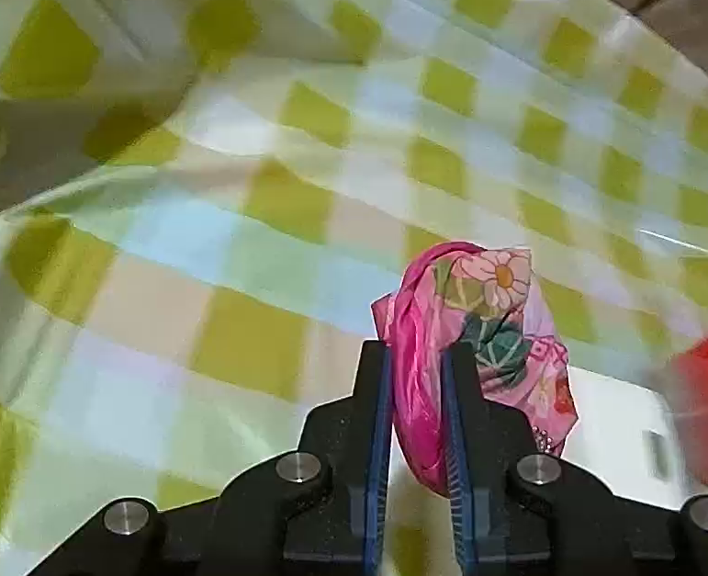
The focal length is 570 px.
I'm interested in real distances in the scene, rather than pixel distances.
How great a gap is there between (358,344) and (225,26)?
239 millimetres

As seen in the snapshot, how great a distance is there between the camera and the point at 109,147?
0.32 meters

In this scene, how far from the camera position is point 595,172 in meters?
0.57

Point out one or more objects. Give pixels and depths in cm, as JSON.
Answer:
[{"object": "yellow-green checked plastic cloth", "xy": [275, 162], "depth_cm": 37.8}, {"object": "pink floral pouch", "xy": [477, 336], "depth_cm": 12.8}]

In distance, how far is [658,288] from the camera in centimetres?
51.1

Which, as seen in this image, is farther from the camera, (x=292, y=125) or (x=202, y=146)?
(x=292, y=125)

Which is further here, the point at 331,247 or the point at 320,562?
the point at 331,247

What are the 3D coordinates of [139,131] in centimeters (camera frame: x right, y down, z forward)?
(-13.9, -9.5, 33.3)

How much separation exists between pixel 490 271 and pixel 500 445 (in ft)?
0.18

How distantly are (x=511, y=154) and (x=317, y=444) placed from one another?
489 millimetres

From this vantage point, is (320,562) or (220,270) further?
(220,270)

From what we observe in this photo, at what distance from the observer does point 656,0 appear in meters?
0.52

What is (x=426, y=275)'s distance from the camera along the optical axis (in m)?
0.13

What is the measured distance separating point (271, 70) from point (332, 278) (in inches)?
7.41

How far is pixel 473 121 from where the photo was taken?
20.41 inches

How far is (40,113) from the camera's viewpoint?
0.25 m

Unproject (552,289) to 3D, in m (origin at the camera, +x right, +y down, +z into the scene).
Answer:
(0.156, 0.004, 0.431)

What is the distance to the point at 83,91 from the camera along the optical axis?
26.9cm
